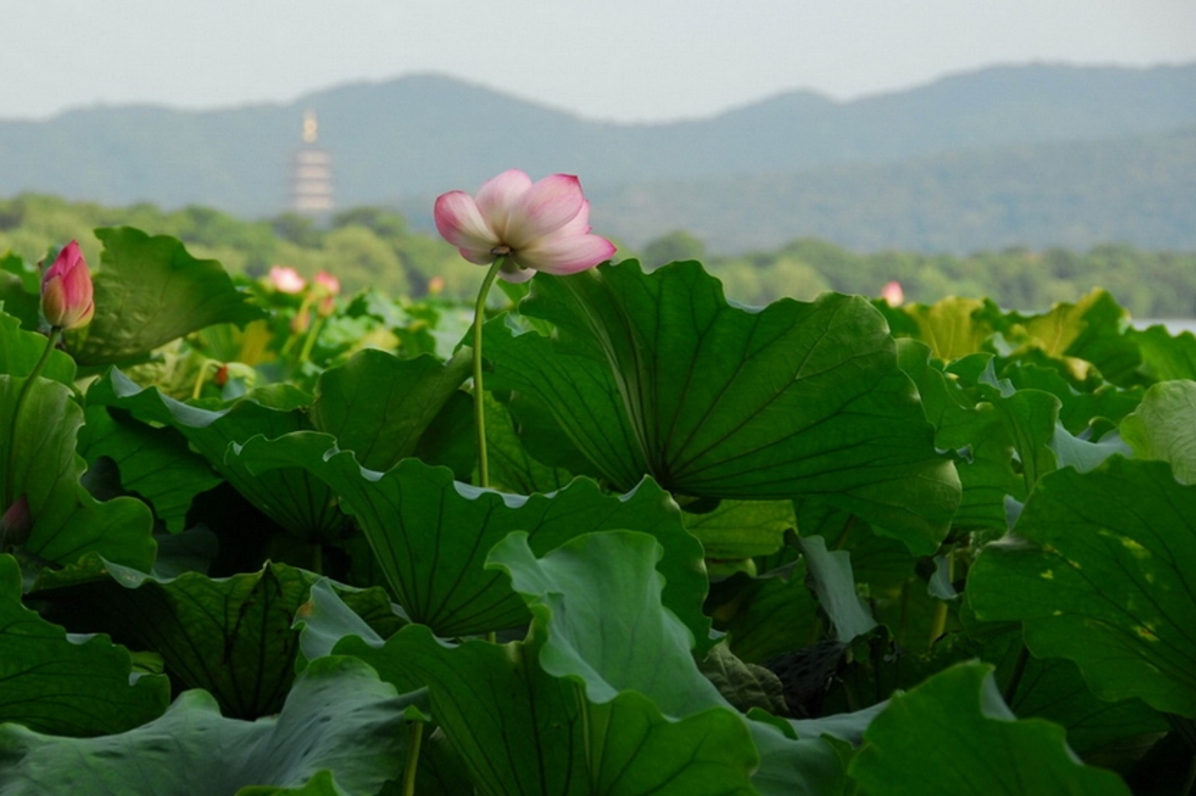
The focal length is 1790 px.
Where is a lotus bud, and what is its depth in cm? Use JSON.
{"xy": [68, 290], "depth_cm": 201.0}
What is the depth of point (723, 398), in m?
1.79
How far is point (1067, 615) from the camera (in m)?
1.43
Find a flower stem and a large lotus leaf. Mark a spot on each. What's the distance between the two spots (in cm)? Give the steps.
Flower stem: at (480, 368), depth ≈ 177.0 cm
Large lotus leaf: at (467, 525), depth ≈ 159.1 cm
Gap across the image ≈ 14.0 cm
Depth gap = 177.0 - 159.1 = 17.9 cm
Total distance = √(gap across the image² + depth gap²) = √(14.0² + 17.9²) = 22.7 cm
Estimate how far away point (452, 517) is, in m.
1.59
